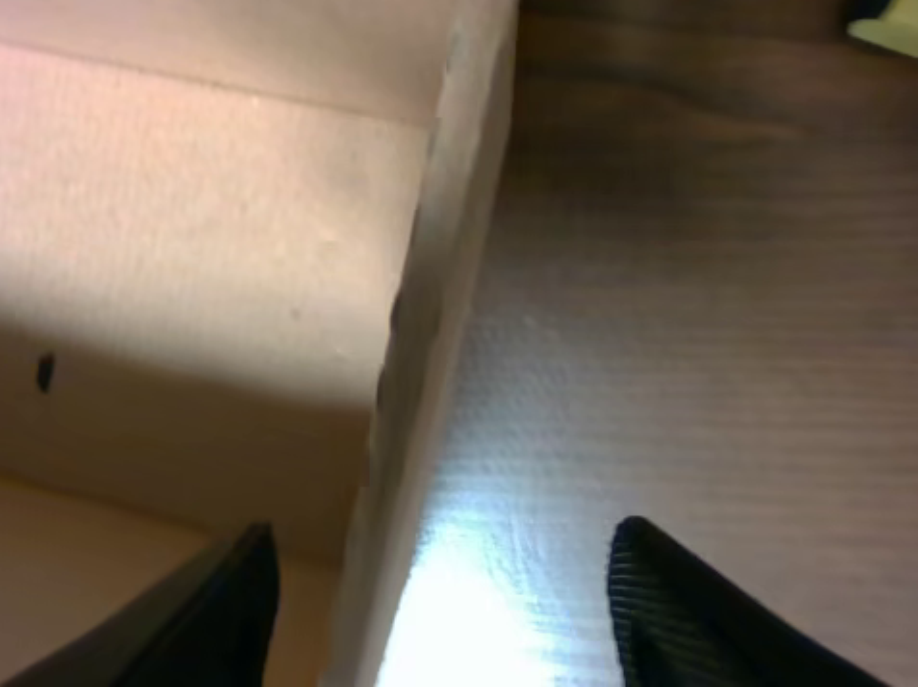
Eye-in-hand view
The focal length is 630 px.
Along the tool's up/down axis, how far is the box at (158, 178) from the gripper's pointing line (cm)? Roughly is fine. Answer in a sentence. Answer: Go 4 cm up.
How far ahead of the fingertips is the box, measured along the gripper's pointing direction (cm)? Roughly is fine. Tell me briefly. Answer: Estimated 11 cm.
left or right for the box
Answer in a sentence. Answer: Pretty sure it's left.
